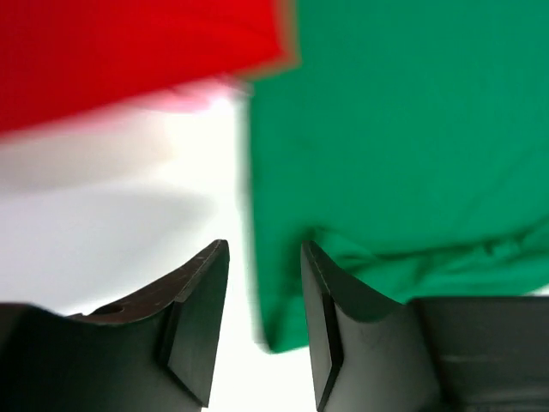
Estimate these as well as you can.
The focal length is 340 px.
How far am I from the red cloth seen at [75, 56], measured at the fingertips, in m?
around 0.126 m
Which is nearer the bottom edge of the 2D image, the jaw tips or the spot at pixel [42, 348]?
the spot at pixel [42, 348]
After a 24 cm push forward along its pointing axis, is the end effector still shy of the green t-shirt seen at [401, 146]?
no
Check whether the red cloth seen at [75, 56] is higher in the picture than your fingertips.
yes
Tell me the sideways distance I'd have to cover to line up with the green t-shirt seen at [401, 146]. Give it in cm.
9.1 cm right
